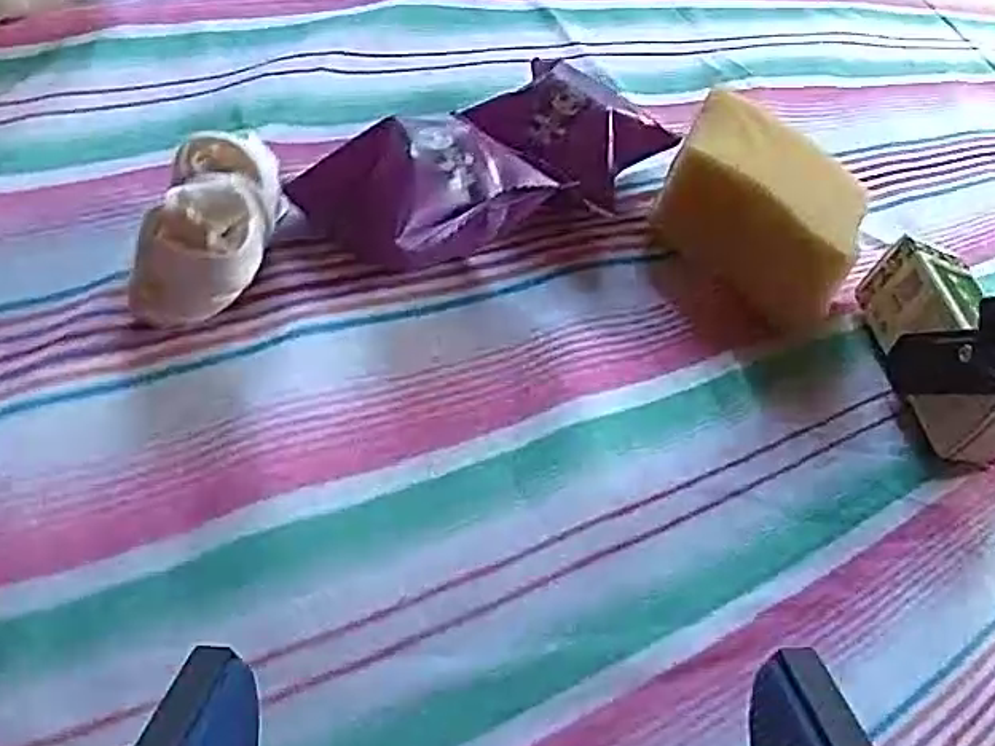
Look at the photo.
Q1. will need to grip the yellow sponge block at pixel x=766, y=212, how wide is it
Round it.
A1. 0.06m

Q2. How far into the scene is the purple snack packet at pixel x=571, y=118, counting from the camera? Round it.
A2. 0.28m

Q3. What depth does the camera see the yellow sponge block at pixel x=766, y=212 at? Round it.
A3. 0.28m

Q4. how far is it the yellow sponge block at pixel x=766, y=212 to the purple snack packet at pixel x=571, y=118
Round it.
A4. 0.06m

